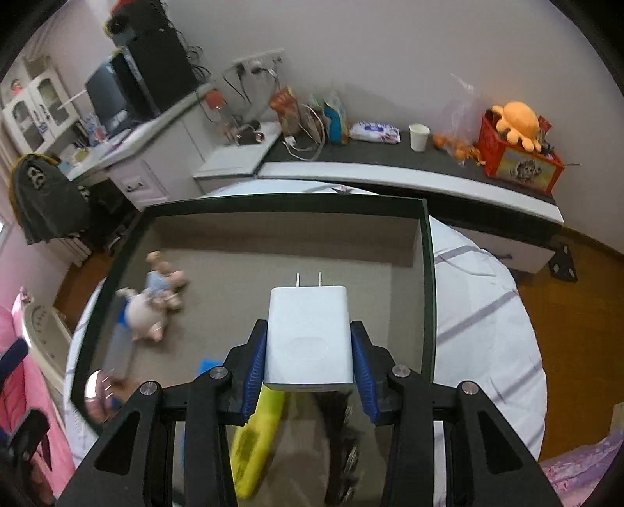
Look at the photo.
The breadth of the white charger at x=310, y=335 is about 0.038 m.
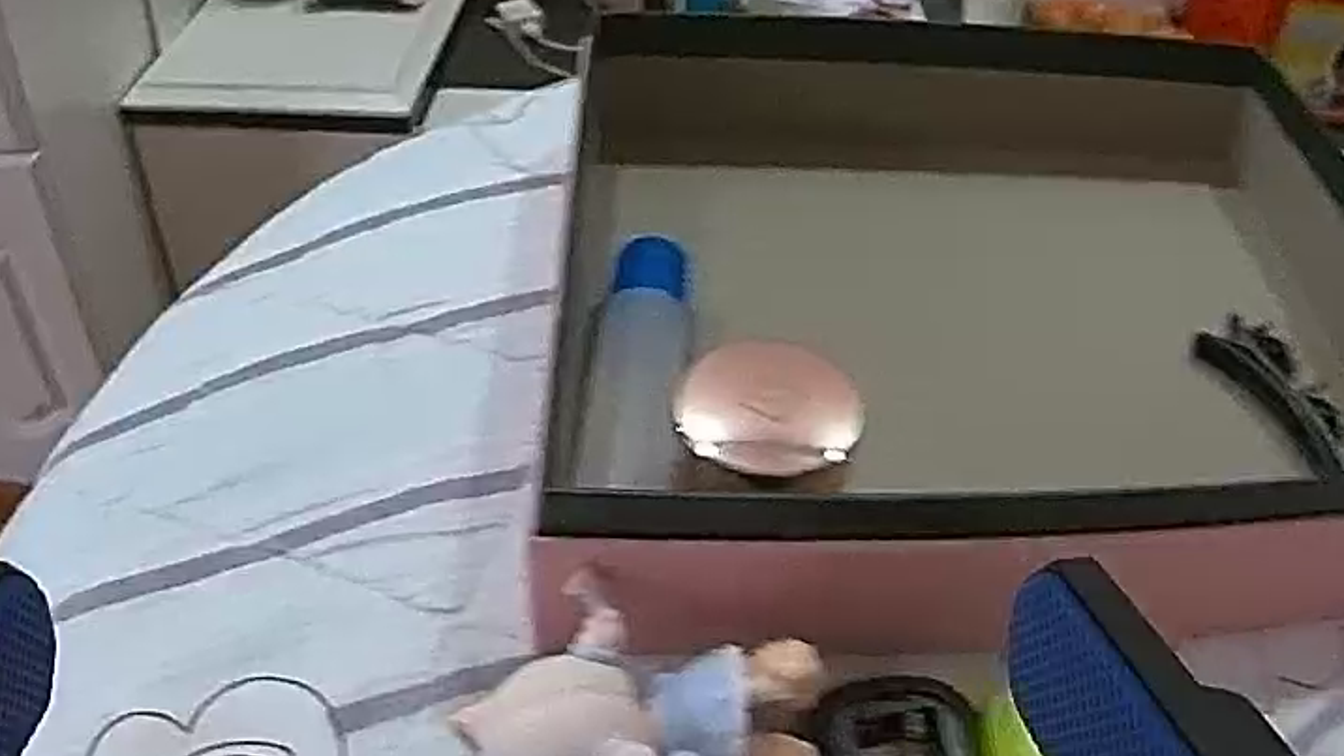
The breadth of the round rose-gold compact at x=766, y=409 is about 0.047 m.
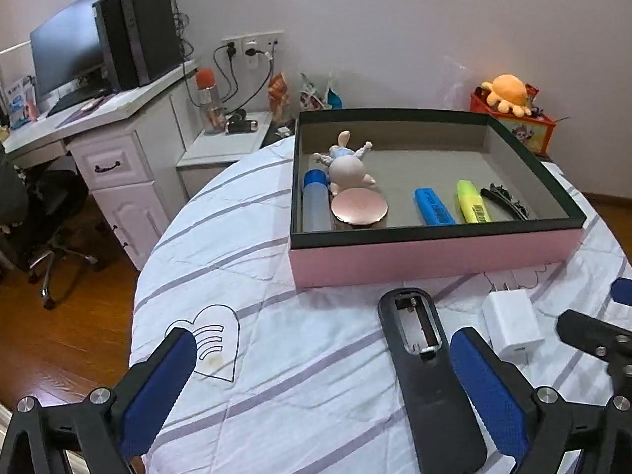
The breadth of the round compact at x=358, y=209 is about 0.045 m.
